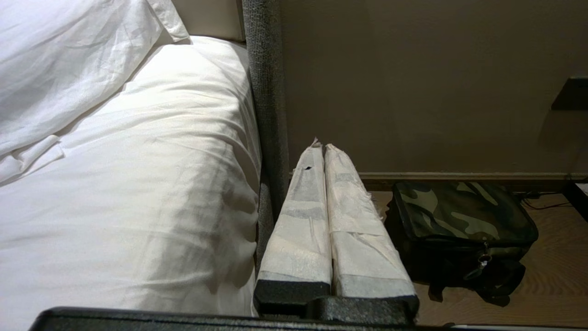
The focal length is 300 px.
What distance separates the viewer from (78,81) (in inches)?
14.56

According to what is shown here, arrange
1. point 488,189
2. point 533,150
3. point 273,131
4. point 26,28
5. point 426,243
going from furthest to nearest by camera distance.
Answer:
point 533,150, point 488,189, point 426,243, point 273,131, point 26,28

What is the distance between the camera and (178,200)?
0.914 ft

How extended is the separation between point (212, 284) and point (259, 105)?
339mm

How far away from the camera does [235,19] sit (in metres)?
0.528

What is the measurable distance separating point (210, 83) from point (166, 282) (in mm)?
299

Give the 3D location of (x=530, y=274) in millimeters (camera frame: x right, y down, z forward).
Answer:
(649, 283, 791)

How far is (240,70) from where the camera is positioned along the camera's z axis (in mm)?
507

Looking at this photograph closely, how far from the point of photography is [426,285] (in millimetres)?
777

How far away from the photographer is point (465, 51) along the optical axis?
2.383 feet

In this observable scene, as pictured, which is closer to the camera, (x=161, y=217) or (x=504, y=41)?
(x=161, y=217)

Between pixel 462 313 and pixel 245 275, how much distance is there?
23.88 inches

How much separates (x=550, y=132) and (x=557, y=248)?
0.338m

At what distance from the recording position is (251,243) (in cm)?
48.0

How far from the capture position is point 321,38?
72.5cm

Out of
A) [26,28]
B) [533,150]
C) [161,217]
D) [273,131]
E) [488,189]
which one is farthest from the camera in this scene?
[533,150]

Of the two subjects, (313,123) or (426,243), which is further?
(313,123)

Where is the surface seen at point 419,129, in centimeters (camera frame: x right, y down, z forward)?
(38.2, -12.1, 88.2)

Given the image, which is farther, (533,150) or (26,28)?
(533,150)

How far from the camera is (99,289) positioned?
0.665 ft

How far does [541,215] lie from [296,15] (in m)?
0.963

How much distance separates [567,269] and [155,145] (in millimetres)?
1059

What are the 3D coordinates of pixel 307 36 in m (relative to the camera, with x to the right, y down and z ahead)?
(0.039, -0.326, 0.722)
